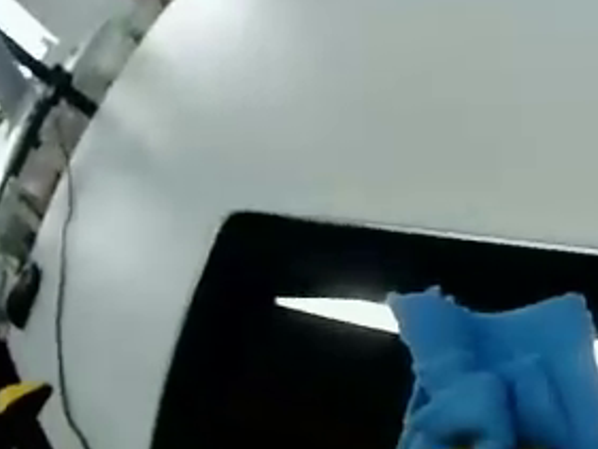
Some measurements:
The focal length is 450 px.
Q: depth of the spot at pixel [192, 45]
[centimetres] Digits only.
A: 50.5
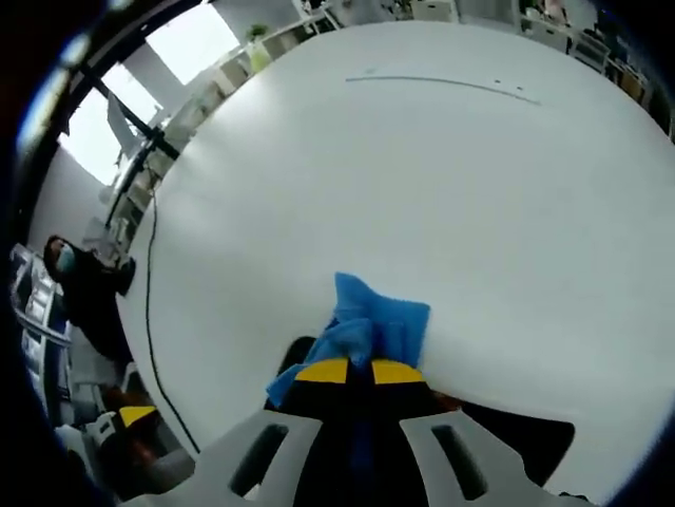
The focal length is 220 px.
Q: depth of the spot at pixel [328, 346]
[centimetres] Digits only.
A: 10.5
